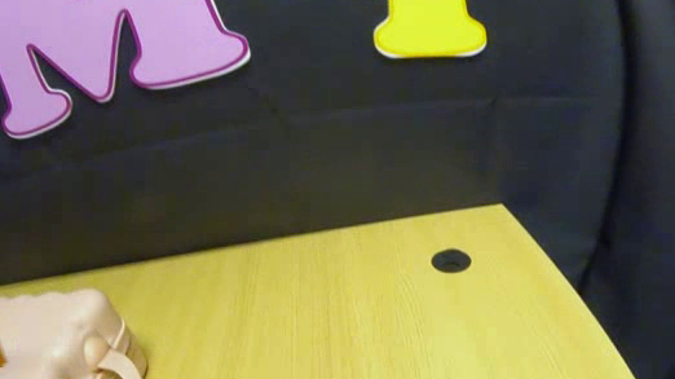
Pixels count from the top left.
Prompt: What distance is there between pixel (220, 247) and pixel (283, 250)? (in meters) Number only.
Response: 0.107

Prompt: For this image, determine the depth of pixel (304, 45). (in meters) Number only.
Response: 0.498

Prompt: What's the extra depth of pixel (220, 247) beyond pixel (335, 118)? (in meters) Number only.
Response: 0.097

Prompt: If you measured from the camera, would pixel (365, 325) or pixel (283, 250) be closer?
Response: pixel (365, 325)

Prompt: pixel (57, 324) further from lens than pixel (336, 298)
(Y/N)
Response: N

